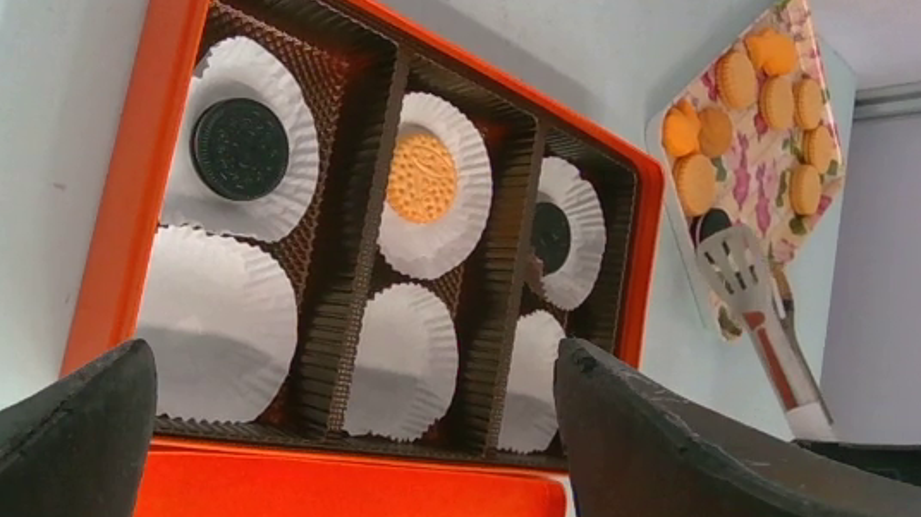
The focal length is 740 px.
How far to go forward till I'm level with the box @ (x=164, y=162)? Approx. 0.118 m.
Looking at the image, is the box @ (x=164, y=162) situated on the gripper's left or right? Left.
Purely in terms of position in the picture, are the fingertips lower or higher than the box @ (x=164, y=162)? Lower.
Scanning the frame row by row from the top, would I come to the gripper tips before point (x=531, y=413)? Yes.
